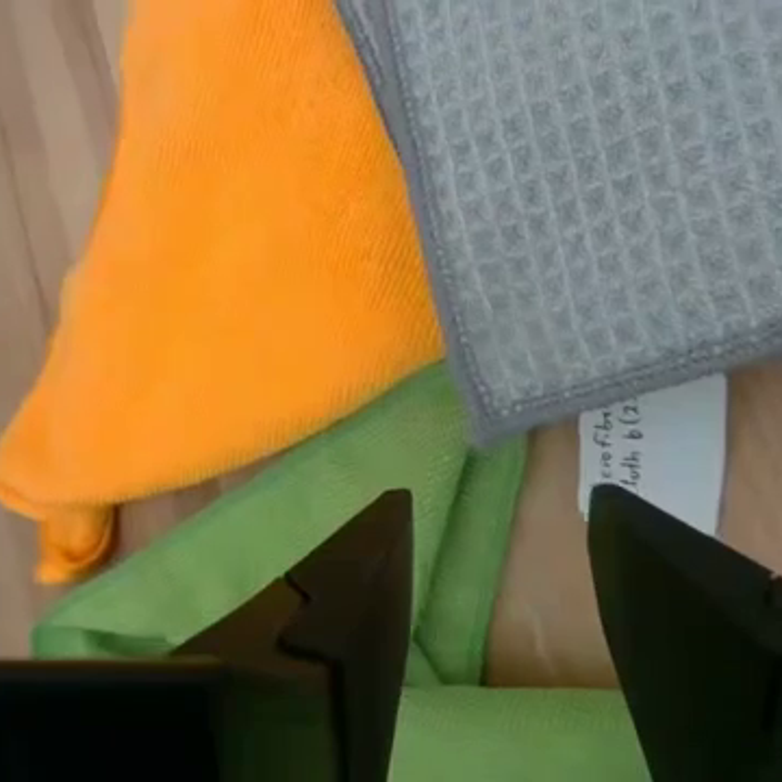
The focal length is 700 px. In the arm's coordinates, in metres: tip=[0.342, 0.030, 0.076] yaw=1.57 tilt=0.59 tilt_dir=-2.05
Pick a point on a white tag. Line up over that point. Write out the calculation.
White tag: at (652, 448)
Spot straight below the gripper: (636, 441)
Offset right in the image ~ 0.005 m
Offset up in the image ~ -0.002 m
Image right, in the arm's axes = (cos(yaw), sin(yaw)) = (cos(1.57), sin(1.57)) = (0.001, 1.000)
Image up, in the arm's axes = (-sin(yaw), cos(yaw)) = (-1.000, 0.001)
Move = offset right * image right + offset up * image up = 0.005 * (0.001, 1.000) + (-0.002) * (-1.000, 0.001) = (0.002, 0.005) m
Goal = tip + move = (0.342, 0.030) + (0.002, 0.005) = (0.344, 0.035) m
Length of the move = sqrt(0.002**2 + 0.005**2) = 0.005 m
Already lined up (within 0.02 m)? 0.005 < 0.02, so yes
